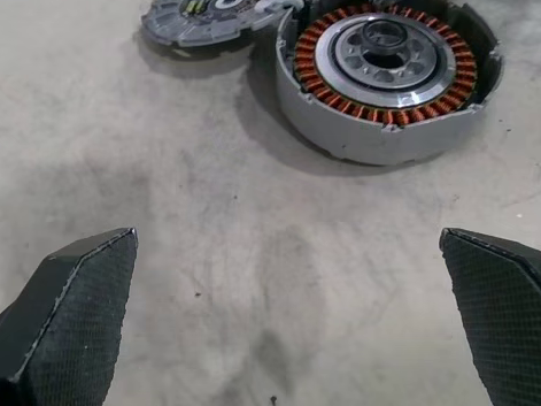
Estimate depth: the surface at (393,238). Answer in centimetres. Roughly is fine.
about 18 centimetres
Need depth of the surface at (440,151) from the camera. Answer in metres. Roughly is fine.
about 0.19 metres
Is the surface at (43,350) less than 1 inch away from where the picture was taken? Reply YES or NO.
NO
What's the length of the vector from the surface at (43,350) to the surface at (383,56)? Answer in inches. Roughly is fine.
about 7 inches
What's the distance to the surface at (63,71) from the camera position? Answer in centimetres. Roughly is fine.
about 23 centimetres
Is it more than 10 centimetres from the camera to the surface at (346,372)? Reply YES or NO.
YES
